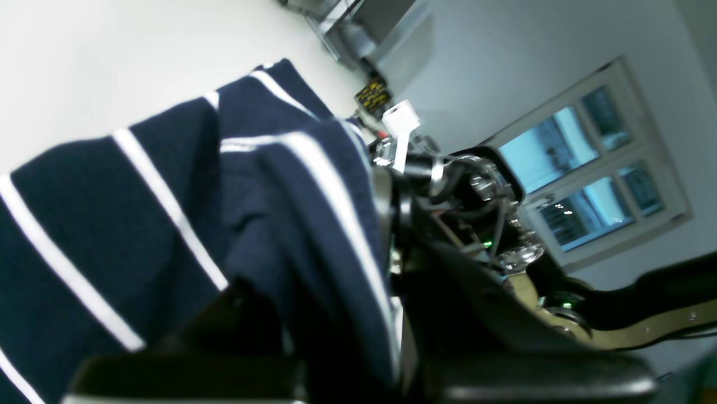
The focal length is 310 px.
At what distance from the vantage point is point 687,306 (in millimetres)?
315

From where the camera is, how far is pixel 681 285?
0.322 m

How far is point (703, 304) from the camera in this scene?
30.7 centimetres

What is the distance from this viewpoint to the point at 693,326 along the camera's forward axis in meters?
0.311

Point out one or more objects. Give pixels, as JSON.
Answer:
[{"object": "bunched striped fabric", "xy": [314, 224]}]
